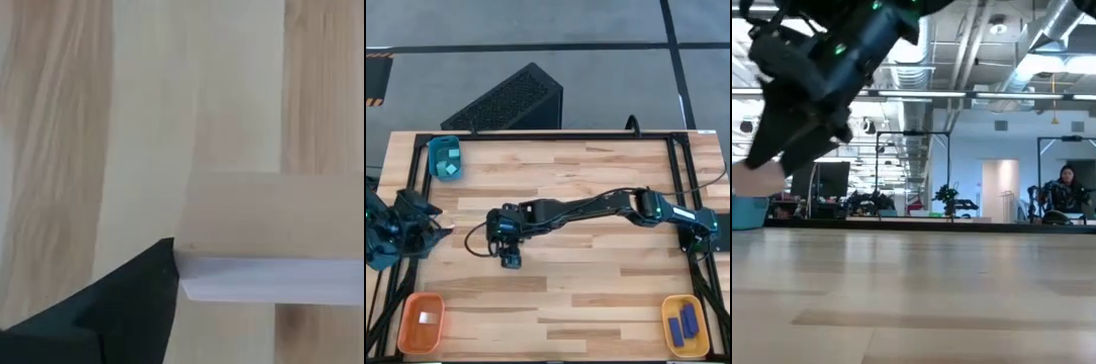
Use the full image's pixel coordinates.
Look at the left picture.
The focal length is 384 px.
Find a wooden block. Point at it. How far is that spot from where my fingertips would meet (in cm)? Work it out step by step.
Where the fingertips would meet: pixel (277, 256), depth ~ 10.9 cm
Wooden block: pixel (291, 236), depth ~ 10.5 cm
Forward = object depth - fingertip depth = 10.5 - 10.9 = -0.4 cm
Right of the fingertips ~ 0.3 cm
Down from the fingertips ~ -0.6 cm
Straight-line distance = sqrt(forward**2 + right**2 + down**2) = sqrt((-0.4)**2 + 0.3**2 + (-0.6)**2) = 0.8 cm
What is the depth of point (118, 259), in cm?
18.0
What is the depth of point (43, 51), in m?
0.210
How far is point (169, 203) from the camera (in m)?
0.185
